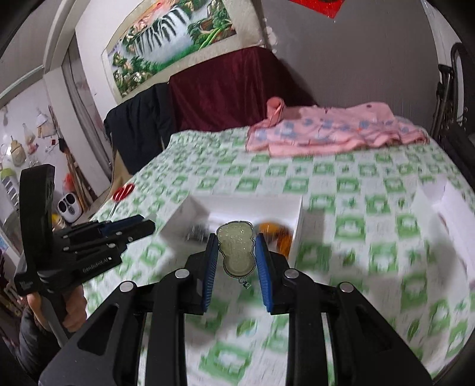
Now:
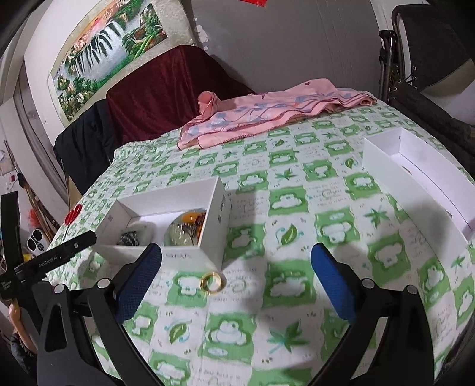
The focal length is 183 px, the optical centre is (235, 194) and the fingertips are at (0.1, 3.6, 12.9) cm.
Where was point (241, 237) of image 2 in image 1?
[311, 252]
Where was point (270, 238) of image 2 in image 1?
[334, 258]
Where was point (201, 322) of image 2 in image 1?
[269, 320]
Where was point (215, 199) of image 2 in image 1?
[299, 218]
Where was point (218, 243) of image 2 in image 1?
[294, 255]
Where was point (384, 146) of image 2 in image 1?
[431, 194]
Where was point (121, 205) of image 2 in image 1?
[192, 201]
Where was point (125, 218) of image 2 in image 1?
[192, 213]
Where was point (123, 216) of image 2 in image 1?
[191, 210]
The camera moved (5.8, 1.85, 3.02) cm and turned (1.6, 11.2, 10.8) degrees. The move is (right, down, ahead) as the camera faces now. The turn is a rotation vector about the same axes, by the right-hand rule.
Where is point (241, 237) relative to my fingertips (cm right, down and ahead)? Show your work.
In image 1: (311, 252)
Lens distortion: too large to triangulate
Depth by eye ≈ 18.7 cm
Right of the camera = (x - centre x) × depth / focal length = (241 - 235) × 18.7 / 183 = 0.6 cm
Down from the camera = (y - centre y) × depth / focal length = (237 - 194) × 18.7 / 183 = 4.4 cm
Offset = (right, down, depth) - fingertips = (0.6, 4.4, 18.7) - (0.1, 3.6, 12.9) = (0.5, 0.8, 5.8) cm
If I closed now, would that point be between the fingertips? no
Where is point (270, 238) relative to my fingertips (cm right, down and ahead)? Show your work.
In image 1: (334, 258)
Lens distortion: too large to triangulate
Depth by eye ≈ 17.2 cm
Right of the camera ≈ 3.4 cm
Down from the camera ≈ 4.3 cm
Offset = (right, down, depth) - fingertips = (3.4, 4.3, 17.2) - (0.1, 3.6, 12.9) = (3.3, 0.7, 4.3) cm
If I closed now, would that point be between the fingertips? no
